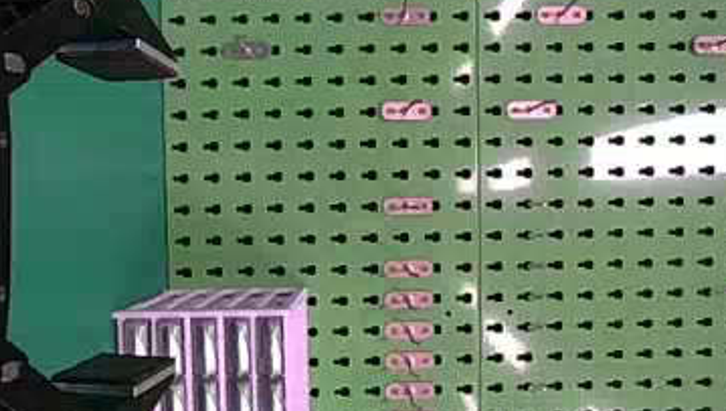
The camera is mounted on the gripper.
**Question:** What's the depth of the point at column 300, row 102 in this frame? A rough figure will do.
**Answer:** Estimated at 69 centimeters.

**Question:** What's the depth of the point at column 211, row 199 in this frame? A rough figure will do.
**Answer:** Estimated at 70 centimeters.

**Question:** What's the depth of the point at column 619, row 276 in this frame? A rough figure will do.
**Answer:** Estimated at 69 centimeters.

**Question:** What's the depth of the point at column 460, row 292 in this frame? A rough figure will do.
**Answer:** Estimated at 69 centimeters.

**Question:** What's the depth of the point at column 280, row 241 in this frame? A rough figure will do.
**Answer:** Estimated at 71 centimeters.

